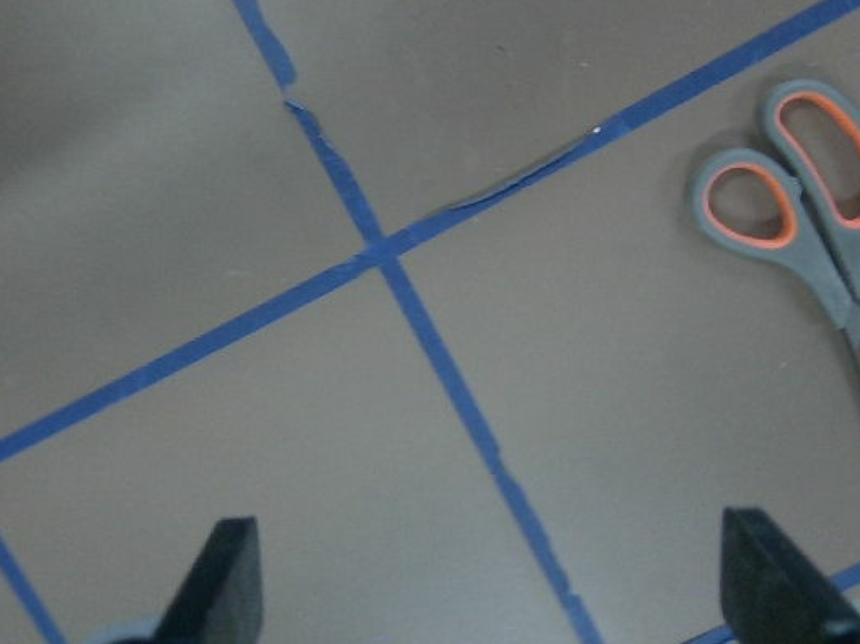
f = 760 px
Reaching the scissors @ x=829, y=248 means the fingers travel 160 mm right, 43 mm up and 175 mm forward.
